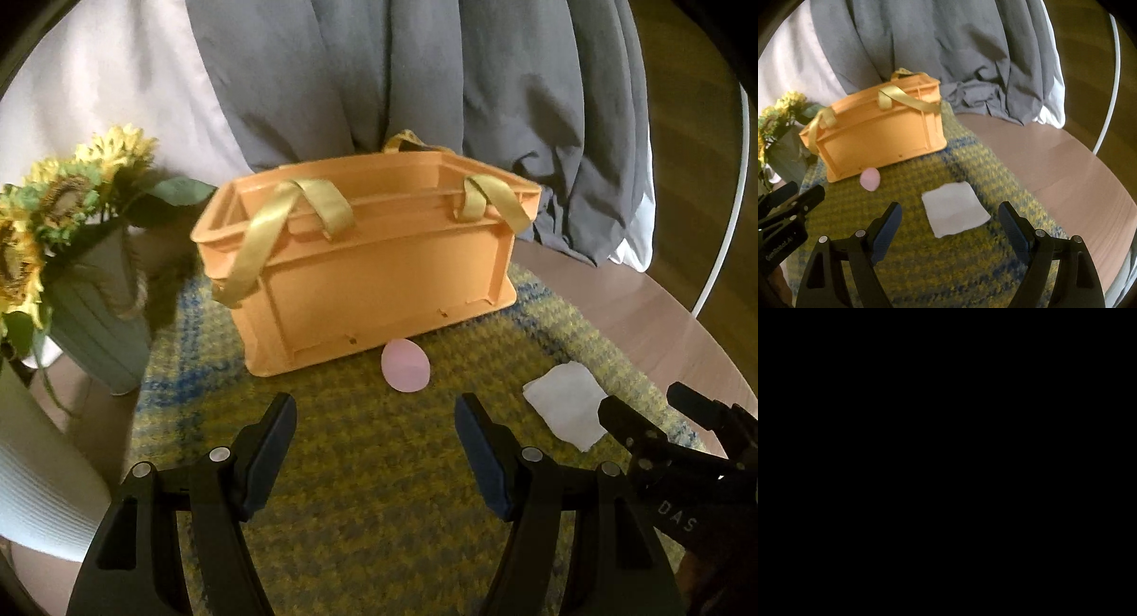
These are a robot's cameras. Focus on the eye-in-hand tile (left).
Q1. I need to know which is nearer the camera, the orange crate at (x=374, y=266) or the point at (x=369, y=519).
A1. The point at (x=369, y=519).

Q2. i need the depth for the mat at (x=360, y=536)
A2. 14.7 centimeters.

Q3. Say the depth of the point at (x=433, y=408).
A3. 21.9 centimeters.

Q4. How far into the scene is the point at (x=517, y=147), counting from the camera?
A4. 38.0 centimeters.

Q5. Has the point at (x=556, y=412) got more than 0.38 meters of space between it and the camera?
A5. No.

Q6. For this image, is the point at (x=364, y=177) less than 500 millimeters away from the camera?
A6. Yes.

